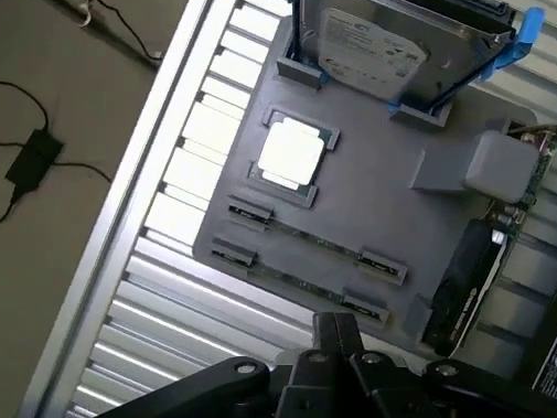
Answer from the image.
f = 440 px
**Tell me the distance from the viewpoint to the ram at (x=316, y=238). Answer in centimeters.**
33.7 centimeters

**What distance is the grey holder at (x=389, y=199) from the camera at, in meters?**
0.335 meters

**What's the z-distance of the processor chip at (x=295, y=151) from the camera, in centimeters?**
32.4 centimeters

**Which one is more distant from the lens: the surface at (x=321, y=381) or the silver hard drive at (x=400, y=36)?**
the silver hard drive at (x=400, y=36)

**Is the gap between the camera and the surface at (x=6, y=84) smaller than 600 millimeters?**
no

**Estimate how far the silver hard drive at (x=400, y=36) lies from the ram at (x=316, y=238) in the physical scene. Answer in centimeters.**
16.9 centimeters

